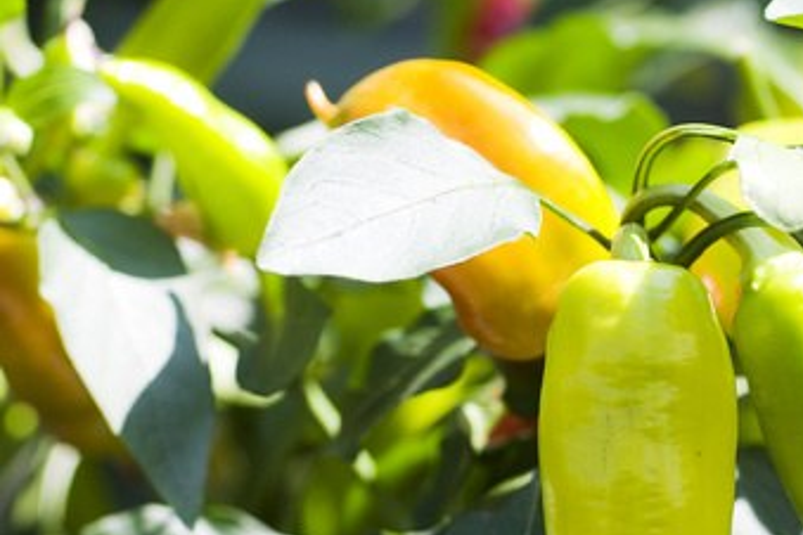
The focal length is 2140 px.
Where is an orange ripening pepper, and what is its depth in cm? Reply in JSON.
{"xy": [519, 152], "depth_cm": 43.7}
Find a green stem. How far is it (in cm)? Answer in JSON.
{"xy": [669, 140], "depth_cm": 43.0}
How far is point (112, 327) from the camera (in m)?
0.463
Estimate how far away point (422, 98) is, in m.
0.445
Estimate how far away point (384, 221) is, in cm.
38.4
